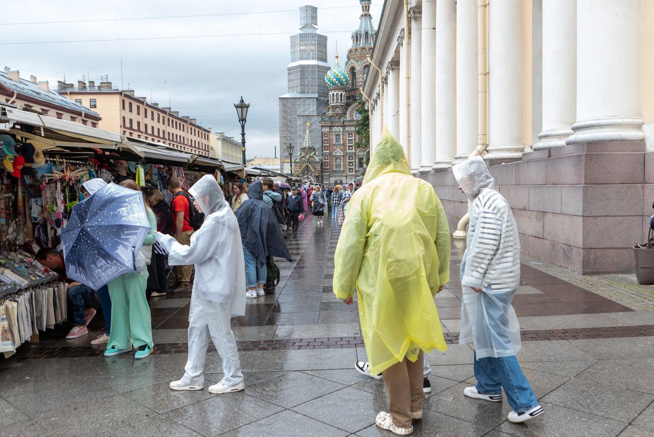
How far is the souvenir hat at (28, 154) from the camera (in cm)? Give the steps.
Opposite edges: (27, 142), (27, 163)
Physical size ≈ 25.5 cm
Size in the image = 163 − 142 = 21 px
Focal length ≈ 560 px
Distance from the camera = focal length × physical size ÷ size in the image = 560 × 25.5 ÷ 21 = 680.0 cm
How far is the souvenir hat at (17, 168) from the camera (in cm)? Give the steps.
Opposite edges: (20, 155), (15, 177)
Physical size ≈ 25.6 cm
Size in the image = √((20 − 15)² + (177 − 155)²) = 23 px
Distance from the camera = focal length × physical size ÷ size in the image = 560 × 25.6 ÷ 23 = 623.3 cm
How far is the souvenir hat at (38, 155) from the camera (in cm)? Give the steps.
Opposite edges: (35, 143), (35, 167)
Physical size ≈ 29.1 cm
Size in the image = 167 − 143 = 24 px
Distance from the camera = focal length × physical size ÷ size in the image = 560 × 29.1 ÷ 24 = 679.0 cm
